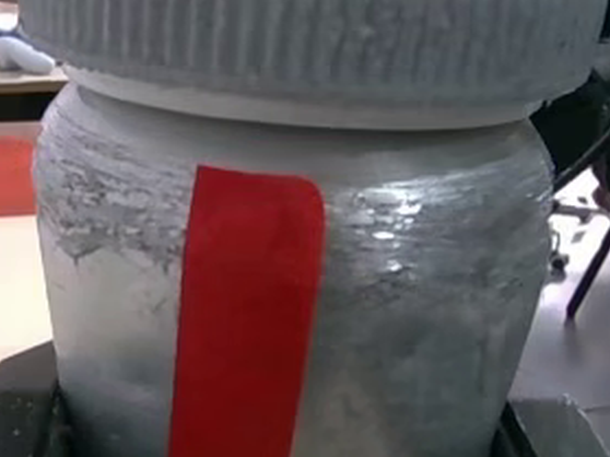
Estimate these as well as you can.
Tell me how far into the scene the point at (x=245, y=108) sits, measured from the camera. Answer in centimeters. No need to be exact.
=> 6 centimetres
Tell me how far into the scene the point at (x=364, y=265) sits, measured from the camera. Answer in centimeters. No need to be exact.
=> 6 centimetres
Tell me how far into the scene the point at (x=390, y=442) sits, measured from the camera. Answer in centimeters. No need to be exact.
=> 7 centimetres
Tell me how far into the scene the point at (x=412, y=134) sits, measured from the camera. Answer in centimeters. No need to be exact.
=> 6 centimetres
Tell me how far into the scene the point at (x=464, y=455) sits, measured from the camera. Answer in centimeters. No need to be exact.
=> 7 centimetres
Tell me how far into the scene the point at (x=280, y=9) sits, measured from the camera. Answer in centimeters. No need to be exact.
=> 6 centimetres
How much distance separates the camera from the point at (x=359, y=346)? Answer in centimeters. No need to be exact.
=> 6 centimetres
